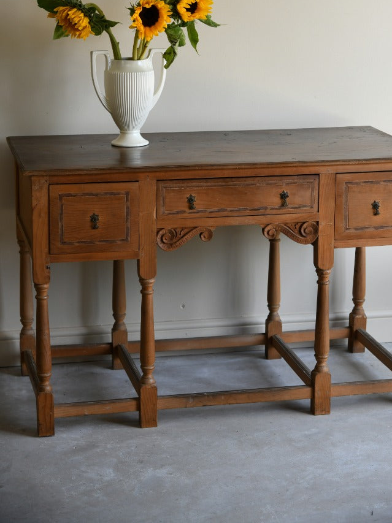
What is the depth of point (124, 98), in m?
2.924
